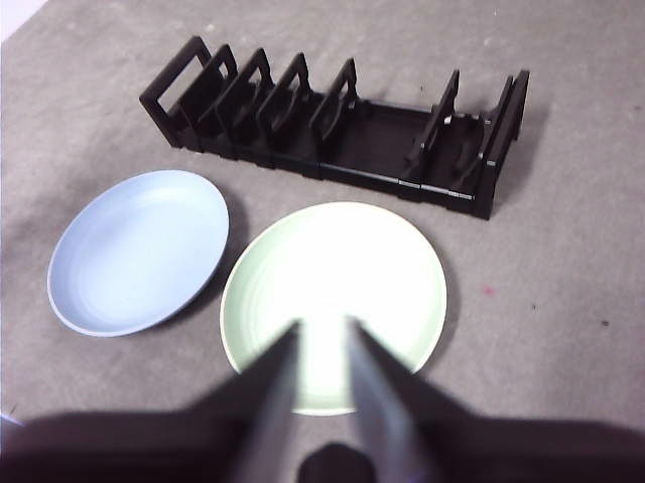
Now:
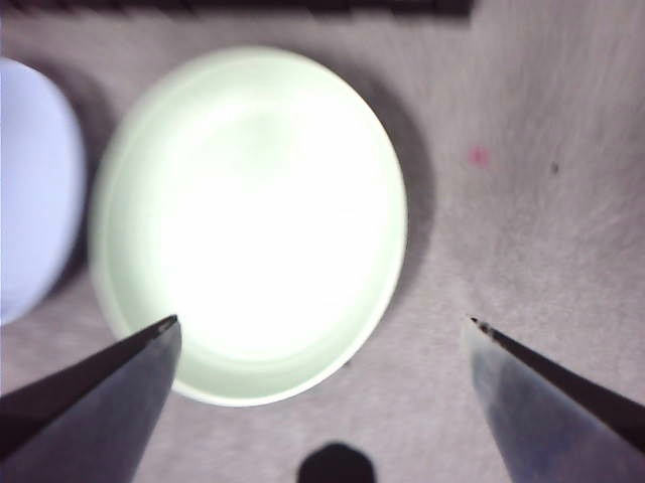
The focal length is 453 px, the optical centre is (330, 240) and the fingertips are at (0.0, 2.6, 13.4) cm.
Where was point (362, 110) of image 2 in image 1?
[424, 250]
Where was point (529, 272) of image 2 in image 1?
[515, 363]
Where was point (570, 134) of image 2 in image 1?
[543, 290]
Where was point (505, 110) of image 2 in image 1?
[506, 270]
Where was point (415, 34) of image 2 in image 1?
[457, 221]
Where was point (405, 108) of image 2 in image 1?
[447, 257]
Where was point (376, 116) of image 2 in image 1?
[435, 252]
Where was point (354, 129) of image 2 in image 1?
[416, 260]
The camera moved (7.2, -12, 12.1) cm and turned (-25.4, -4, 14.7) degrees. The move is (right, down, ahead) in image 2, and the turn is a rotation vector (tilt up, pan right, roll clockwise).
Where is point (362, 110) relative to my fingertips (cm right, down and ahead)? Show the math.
Same point in image 1: (424, 250)
Lens distortion: small
Without the rotation = (424, 250) rotated by (25.4, 4, -14.7) degrees = (441, 4)
Disparity in y = 4 - 110 = -106 px
Pixels from centre = 4 - 240 = -236 px
Depth = (focal length · move down - pixels from centre · move ahead) / disparity = (453 · (-12) - (-236) · 12.1) / (-106) = (-5436 - (-2855.6)) / (-106) = -2580.4 / (-106) = 24.3 cm
Right of the camera = (x - centre x) · depth / focal length = (362 - 330) · 24.3 / 453 = 1.7 cm
Down from the camera = (y - centre y) · depth / focal length = (110 - 240) · 24.3 / 453 = -7.0 cm
From the fingertips = (right, down, depth) - fingertips = (1.7, -7.0, 24.3) - (0.0, 2.6, 13.4) = (1.7, -9.6, 10.9) cm
Between the fingers? no
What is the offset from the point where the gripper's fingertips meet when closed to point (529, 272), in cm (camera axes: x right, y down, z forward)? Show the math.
Same point in image 1: (515, 363)
Lens distortion: small
Without the rotation = (515, 363) rotated by (25.4, 4, -14.7) degrees = (554, 104)
Disparity in y = 104 - 272 = -168 px
Pixels from centre = 104 - 240 = -136 px
Depth = (focal length · move down - pixels from centre · move ahead) / disparity = (453 · (-12) - (-136) · 12.1) / (-168) = (-5436 - (-1645.6)) / (-168) = -3790.4 / (-168) = 22.6 cm
Right of the camera = (x - centre x) · depth / focal length = (529 - 330) · 22.6 / 453 = 9.9 cm
Down from the camera = (y - centre y) · depth / focal length = (272 - 240) · 22.6 / 453 = 1.6 cm
From the fingertips = (right, down, depth) - fingertips = (9.9, 1.6, 22.6) - (0.0, 2.6, 13.4) = (9.9, -1.0, 9.2) cm
Between the fingers? no
